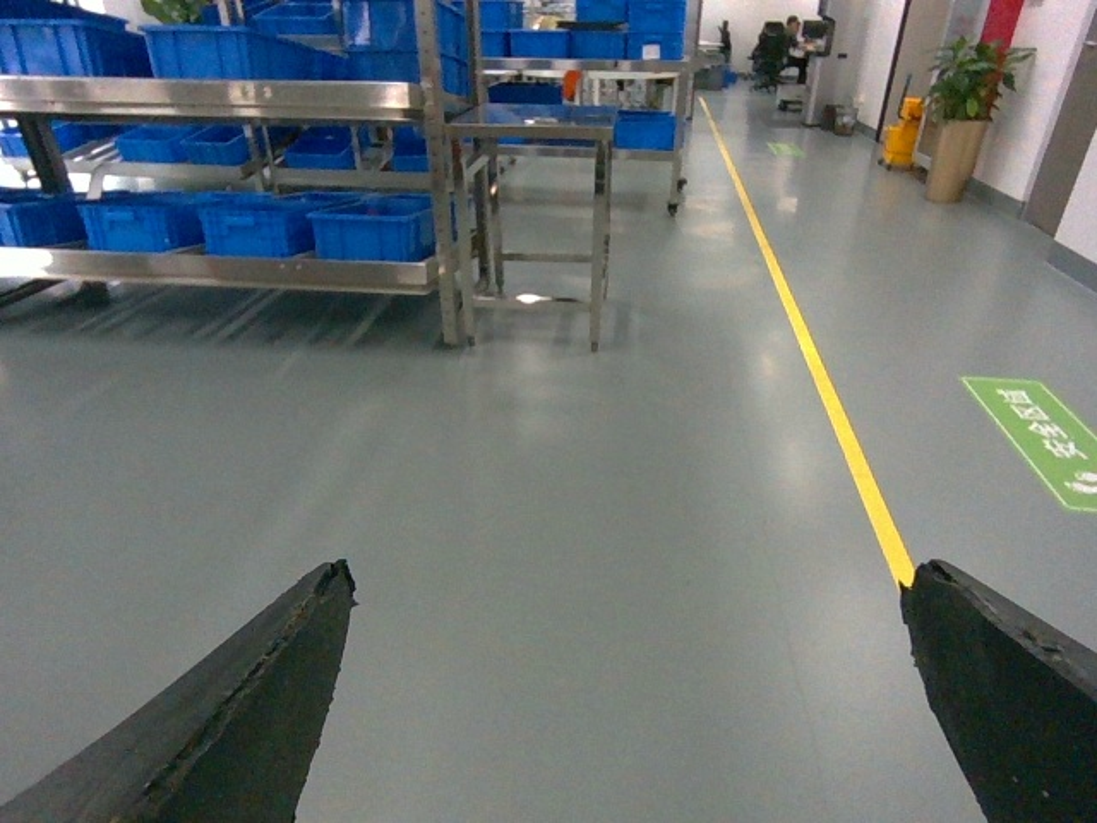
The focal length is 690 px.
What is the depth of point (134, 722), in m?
0.067
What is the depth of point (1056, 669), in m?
0.076
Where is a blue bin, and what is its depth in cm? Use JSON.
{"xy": [36, 218], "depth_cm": 241.6}
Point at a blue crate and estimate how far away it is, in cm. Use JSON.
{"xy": [389, 230], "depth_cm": 224.1}
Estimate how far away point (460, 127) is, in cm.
216.1
